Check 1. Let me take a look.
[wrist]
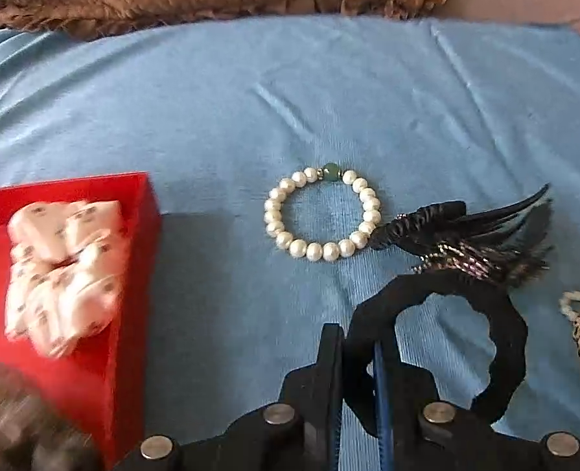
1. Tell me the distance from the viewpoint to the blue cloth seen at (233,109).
I'd estimate 29.9 centimetres.
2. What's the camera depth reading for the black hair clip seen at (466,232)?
Estimated at 18.5 centimetres.
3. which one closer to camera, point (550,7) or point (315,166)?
Point (315,166) is nearer.
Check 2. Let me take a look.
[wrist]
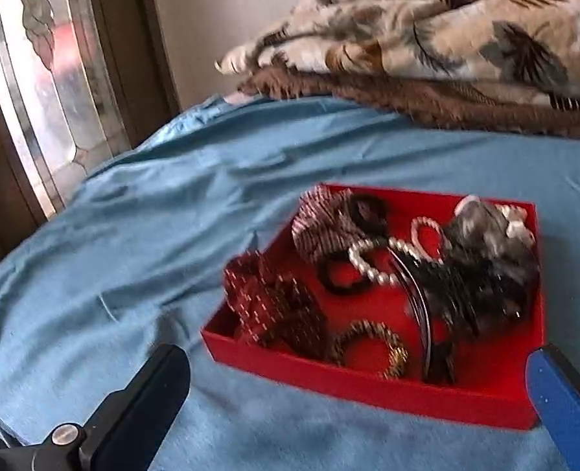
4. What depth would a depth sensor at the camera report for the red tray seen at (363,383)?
Depth: 23.2 centimetres.
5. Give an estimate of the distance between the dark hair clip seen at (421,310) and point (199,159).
52.0 centimetres
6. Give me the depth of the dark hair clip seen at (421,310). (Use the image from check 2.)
Close to 25.4 centimetres.
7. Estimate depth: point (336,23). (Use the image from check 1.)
Maybe 39.8 centimetres.
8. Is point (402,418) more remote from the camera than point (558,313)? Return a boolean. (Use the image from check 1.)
false
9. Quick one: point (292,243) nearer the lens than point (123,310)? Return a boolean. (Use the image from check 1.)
false
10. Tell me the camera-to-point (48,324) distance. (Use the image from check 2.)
Roughly 37.0 centimetres.
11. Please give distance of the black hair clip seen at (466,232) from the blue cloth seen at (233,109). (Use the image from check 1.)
Looks like 20.0 centimetres.
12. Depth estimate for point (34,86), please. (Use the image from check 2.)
Depth: 83.7 centimetres.
